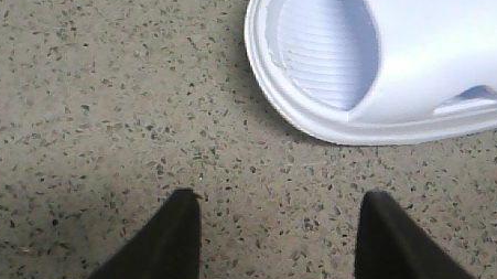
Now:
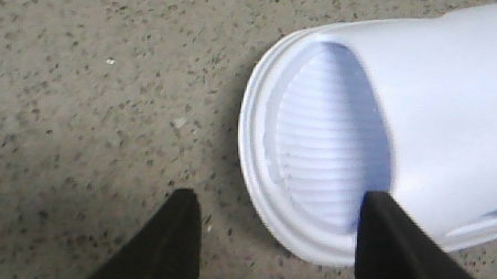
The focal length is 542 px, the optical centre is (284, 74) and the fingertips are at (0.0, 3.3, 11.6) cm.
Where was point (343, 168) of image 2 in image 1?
[340, 65]
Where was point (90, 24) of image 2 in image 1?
out of view
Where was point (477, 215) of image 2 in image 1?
[460, 91]
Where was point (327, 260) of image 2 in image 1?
[330, 135]
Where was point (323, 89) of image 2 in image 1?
[320, 4]
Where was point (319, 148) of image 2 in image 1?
[317, 50]
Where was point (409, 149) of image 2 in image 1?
[393, 36]
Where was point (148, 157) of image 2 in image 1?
[170, 64]
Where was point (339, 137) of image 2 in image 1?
[336, 43]
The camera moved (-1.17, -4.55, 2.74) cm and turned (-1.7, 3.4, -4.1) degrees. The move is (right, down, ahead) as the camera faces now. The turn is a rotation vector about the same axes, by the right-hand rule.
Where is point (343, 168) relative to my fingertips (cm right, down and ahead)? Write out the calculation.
In image 1: (340, 65)
Lens distortion: small
With the camera's turn undone = (340, 65) rotated by (1.7, -3.4, 4.1) degrees = (309, 52)
Disparity in y = 52 - 168 = -116 px
Pixels from centre = 52 - 74 = -22 px
Depth = (focal length × move down - pixels from centre × move ahead) / disparity = (542 × (-4.55) - (-22) × 2.74) / (-116) = (-2466.1 - (-60.28)) / (-116) = -2405.82 / (-116) = 20.7 cm
Right of the camera = (x - centre x) × depth / focal length = (343 - 284) × 20.7 / 542 = 2.3 cm
Down from the camera = (y - centre y) × depth / focal length = (168 - 74) × 20.7 / 542 = 3.6 cm
From the fingertips = (right, down, depth) - fingertips = (2.3, 3.6, 20.7) - (0.0, 3.3, 11.6) = (2.3, 0.3, 9.1) cm
Between the fingers? no
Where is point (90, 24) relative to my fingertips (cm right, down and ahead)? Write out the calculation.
In image 1: out of view, so can't triangulate
Estimated depth ≈ 21.7 cm
Right of the camera = (x - centre x) × depth / focal length = (90 - 284) × 21.7 / 542 = -7.8 cm
Down from the camera = (y - centre y) × depth / focal length = (24 - 74) × 21.7 / 542 = -2.0 cm
From the fingertips = (right, down, depth) - fingertips = (-7.8, -2.0, 21.7) - (0.0, 3.3, 11.6) = (-7.8, -5.3, 10.1) cm
Between the fingers? no
